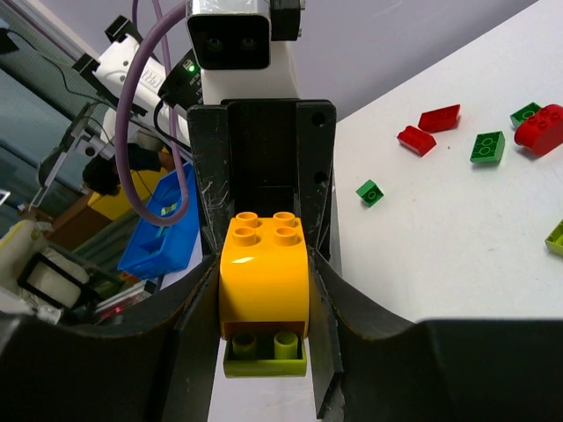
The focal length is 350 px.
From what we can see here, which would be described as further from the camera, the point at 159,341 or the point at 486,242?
the point at 486,242

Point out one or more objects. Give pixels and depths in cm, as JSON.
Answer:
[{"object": "lime brick", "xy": [264, 356], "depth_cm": 12.8}]

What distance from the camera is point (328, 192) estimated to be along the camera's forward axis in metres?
0.20

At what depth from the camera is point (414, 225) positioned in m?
0.50

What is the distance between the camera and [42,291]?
4.553 feet

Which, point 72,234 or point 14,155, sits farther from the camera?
point 72,234

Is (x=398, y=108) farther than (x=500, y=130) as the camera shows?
Yes

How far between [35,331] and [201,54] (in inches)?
7.19

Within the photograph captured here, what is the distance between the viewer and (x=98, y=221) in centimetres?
371.9

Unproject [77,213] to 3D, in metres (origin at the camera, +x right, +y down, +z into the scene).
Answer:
(-2.173, -0.030, 3.641)

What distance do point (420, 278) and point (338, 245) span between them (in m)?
0.15

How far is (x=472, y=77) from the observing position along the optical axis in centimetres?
59.8

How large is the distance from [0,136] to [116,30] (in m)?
3.75

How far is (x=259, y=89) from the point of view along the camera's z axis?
203 mm

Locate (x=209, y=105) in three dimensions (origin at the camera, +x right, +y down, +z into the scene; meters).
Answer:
(-0.039, -0.061, 0.188)

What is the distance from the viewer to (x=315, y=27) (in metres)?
0.70

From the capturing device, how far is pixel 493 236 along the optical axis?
0.41 m

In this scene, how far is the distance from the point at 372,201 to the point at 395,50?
364mm
